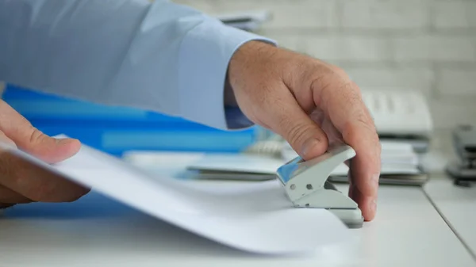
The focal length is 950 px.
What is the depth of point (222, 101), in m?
0.754
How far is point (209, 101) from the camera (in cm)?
76.6
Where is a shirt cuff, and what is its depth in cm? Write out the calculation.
Pixel: (210, 74)
Edges: (208, 125), (213, 18)
Apparent size = √((213 - 208)² + (125 - 18)²) = 107 px
True size ≈ 8.6 cm
Distance from the camera = focal length × true size / apparent size = 950 × 8.6 / 107 = 76.4 cm
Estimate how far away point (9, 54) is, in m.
0.854
